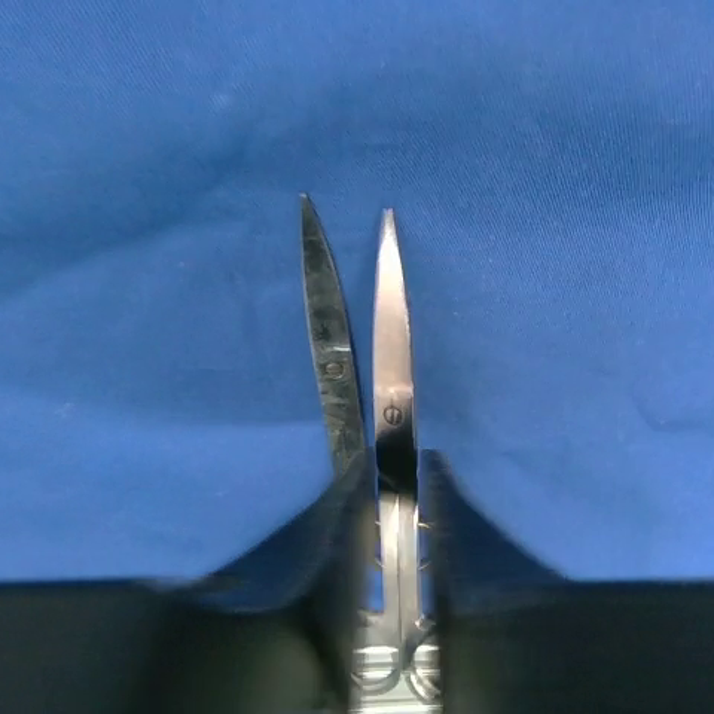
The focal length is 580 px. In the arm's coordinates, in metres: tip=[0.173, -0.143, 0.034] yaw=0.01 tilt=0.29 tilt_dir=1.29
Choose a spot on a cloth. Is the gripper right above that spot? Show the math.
Cloth: pixel (638, 192)
Spot straight below the gripper: (400, 457)
Offset right in the image ≈ 0.056 m
Offset up in the image ≈ 0.062 m
Image right, in the arm's axes = (cos(yaw), sin(yaw)) = (cos(0.01), sin(0.01)) = (1.000, 0.010)
Image up, in the arm's axes = (-sin(yaw), cos(yaw)) = (-0.010, 1.000)
Move = offset right * image right + offset up * image up = 0.056 * (1.000, 0.010) + 0.062 * (-0.010, 1.000) = (0.055, 0.063) m
Target = tip + move = (0.173, -0.143) + (0.055, 0.063) = (0.228, -0.080) m
Distance to move = sqrt(0.055^2 + 0.063^2) = 0.084 m
Lined up (within 0.02 m)? 0.084 >= 0.02, so no
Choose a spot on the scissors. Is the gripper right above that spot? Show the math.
Scissors: pixel (348, 438)
Spot straight below the gripper: (400, 457)
Offset right in the image ≈ -0.014 m
Offset up in the image ≈ -0.008 m, after correcting for the viewing angle (in raw pixels, the point is above the landing spot)
Image right, in the arm's axes = (cos(yaw), sin(yaw)) = (cos(0.01), sin(0.01)) = (1.000, 0.010)
Image up, in the arm's axes = (-sin(yaw), cos(yaw)) = (-0.010, 1.000)
Move = offset right * image right + offset up * image up = -0.014 * (1.000, 0.010) + (-0.008) * (-0.010, 1.000) = (-0.014, -0.008) m
Target = tip + move = (0.173, -0.143) + (-0.014, -0.008) = (0.159, -0.151) m
Distance to move = sqrt((-0.014)^2 + (-0.008)^2) = 0.016 m
Lined up (within 0.02 m)? 0.016 < 0.02, so yes
